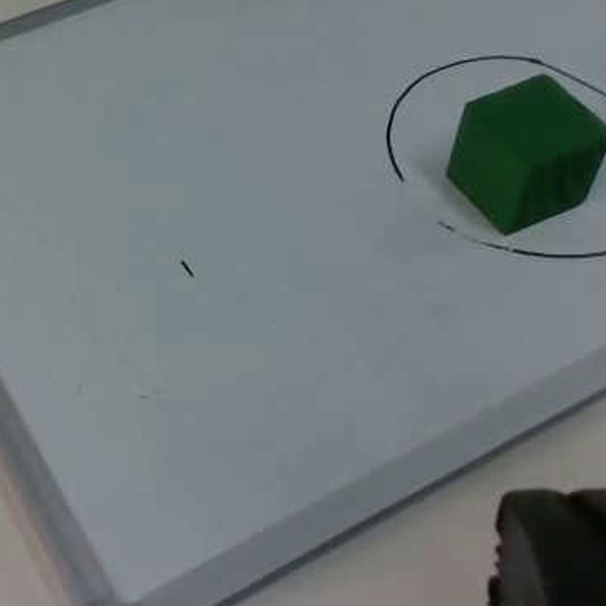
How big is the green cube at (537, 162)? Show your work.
Actual size ≈ 7.4 cm
Edges: (476, 101), (579, 204)
Apparent size = √((579 − 476)² + (204 − 101)²) = 146 px
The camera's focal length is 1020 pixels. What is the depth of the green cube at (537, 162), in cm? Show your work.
Depth = focal length × actual size ÷ apparent size = 1020 × 7.4 ÷ 146 = 51.7 cm
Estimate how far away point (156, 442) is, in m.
0.444
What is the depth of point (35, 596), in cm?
40.3
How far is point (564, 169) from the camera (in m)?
0.486
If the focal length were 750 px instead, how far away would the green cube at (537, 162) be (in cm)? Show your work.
Depth = focal length × actual size ÷ apparent size = 750 × 7.4 ÷ 146 = 38.0 cm
